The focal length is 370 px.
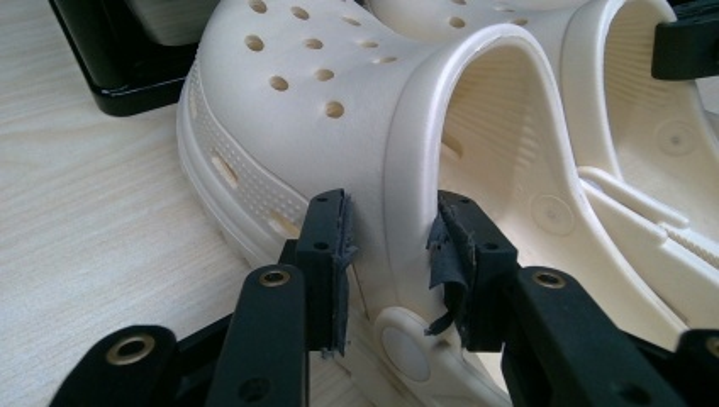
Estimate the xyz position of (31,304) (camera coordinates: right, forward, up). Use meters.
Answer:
(-0.119, 0.132, -0.037)

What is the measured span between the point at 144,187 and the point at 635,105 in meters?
0.238

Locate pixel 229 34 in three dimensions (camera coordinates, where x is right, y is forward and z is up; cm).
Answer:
(-5.3, 15.2, 7.0)

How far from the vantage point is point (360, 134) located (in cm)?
9.6

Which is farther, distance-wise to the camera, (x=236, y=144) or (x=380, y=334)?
(x=236, y=144)

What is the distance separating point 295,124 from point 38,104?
0.156 meters

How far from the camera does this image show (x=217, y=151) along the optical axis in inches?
5.52

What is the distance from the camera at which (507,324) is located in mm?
73

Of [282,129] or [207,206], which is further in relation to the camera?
[207,206]

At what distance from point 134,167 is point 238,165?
75 millimetres

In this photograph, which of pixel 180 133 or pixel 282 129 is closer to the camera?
pixel 282 129

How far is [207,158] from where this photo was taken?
0.147 meters

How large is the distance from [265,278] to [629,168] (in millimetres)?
203

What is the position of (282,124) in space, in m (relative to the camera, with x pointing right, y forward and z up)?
(-0.024, 0.118, 0.025)

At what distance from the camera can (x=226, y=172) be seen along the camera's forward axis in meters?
0.140

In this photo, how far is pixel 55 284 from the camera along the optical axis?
5.41 inches

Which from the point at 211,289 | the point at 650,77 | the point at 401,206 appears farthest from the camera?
the point at 650,77

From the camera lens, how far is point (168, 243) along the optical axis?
0.506 ft

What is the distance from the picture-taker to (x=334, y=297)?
0.075 m

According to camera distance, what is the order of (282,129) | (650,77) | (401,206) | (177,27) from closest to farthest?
(401,206) < (282,129) < (650,77) < (177,27)

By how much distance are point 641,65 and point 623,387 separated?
17.6 centimetres

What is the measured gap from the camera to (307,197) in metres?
0.106

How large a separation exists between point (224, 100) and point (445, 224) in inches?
3.78
